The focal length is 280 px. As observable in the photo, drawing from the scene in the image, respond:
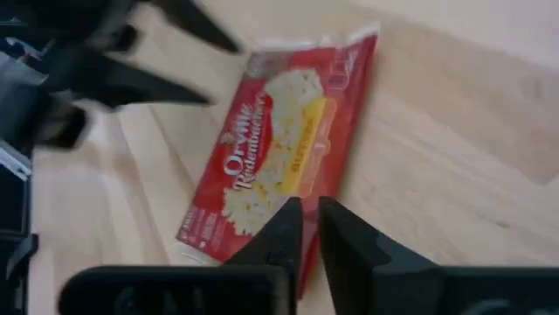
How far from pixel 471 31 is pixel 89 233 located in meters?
0.363

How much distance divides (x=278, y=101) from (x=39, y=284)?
332 mm

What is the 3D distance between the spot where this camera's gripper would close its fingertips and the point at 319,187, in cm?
5.2

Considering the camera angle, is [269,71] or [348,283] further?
[269,71]

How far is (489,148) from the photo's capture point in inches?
5.15

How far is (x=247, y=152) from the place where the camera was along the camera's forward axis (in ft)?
0.646

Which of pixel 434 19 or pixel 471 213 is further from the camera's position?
pixel 434 19

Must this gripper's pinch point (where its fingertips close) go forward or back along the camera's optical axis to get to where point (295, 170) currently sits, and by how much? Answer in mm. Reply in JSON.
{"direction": "forward", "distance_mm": 63}

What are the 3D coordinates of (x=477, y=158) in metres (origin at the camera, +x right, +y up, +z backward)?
(0.092, 0.000, -0.132)

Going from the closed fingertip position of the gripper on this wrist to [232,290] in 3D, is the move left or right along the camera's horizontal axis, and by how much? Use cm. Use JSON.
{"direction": "left", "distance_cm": 1.7}

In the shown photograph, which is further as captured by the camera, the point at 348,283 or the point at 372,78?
the point at 372,78

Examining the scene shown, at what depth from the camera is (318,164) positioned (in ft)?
0.541

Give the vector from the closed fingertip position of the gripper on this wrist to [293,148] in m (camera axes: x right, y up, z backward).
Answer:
(-0.002, 0.025, -0.068)

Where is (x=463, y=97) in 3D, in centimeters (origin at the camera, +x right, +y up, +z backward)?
(9.5, 3.2, -14.5)

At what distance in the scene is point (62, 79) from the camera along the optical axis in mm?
153

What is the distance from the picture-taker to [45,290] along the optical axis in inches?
11.55

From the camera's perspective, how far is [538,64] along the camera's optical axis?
13.3 cm

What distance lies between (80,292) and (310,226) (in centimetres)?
12.7

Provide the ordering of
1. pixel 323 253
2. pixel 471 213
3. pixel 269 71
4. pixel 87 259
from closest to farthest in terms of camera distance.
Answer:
pixel 323 253 < pixel 471 213 < pixel 269 71 < pixel 87 259

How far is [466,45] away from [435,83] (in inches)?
1.04

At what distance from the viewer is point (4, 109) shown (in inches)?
5.78

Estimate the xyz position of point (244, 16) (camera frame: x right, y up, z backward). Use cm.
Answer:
(-3.6, 14.5, -28.6)

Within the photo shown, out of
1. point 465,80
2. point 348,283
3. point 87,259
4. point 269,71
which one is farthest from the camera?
point 87,259

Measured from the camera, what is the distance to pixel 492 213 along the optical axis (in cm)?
12.1

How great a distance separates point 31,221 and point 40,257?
0.083 meters

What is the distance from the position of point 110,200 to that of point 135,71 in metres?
0.180

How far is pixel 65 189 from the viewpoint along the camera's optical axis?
359 millimetres
